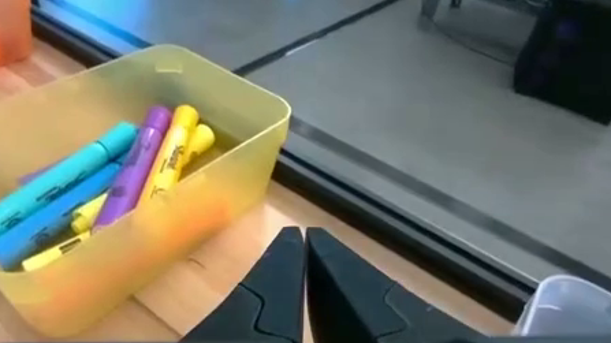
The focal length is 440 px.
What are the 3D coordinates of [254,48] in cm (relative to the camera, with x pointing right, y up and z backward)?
(-26.6, 64.0, -231.5)

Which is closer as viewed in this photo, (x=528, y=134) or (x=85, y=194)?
(x=85, y=194)

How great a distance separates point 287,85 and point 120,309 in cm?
190.6

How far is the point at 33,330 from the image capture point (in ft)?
0.694

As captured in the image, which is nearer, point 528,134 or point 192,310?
point 192,310

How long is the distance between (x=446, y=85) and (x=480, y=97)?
0.563 ft

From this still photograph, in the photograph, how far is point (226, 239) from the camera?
274 mm

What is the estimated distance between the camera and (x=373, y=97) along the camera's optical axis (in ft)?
6.904

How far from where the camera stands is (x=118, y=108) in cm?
30.9

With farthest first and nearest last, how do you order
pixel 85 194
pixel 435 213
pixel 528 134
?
1. pixel 528 134
2. pixel 435 213
3. pixel 85 194

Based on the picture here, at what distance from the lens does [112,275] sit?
0.680 feet

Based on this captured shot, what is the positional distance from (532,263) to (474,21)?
203.4 cm

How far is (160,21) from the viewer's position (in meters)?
2.412

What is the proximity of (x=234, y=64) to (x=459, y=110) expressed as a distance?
1.082m

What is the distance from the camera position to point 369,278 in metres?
0.079

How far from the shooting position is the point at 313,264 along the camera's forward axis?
0.089m

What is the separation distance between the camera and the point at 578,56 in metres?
2.159

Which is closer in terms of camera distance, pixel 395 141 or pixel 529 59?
pixel 395 141

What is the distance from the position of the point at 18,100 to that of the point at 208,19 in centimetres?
243.3

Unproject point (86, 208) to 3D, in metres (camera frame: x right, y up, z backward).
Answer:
(-0.129, -0.022, -0.253)

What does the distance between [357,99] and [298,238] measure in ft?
6.627

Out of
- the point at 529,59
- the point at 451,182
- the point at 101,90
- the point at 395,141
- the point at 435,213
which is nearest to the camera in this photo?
the point at 101,90

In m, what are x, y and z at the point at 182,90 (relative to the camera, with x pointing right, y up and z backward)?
(-0.093, 0.061, -0.333)
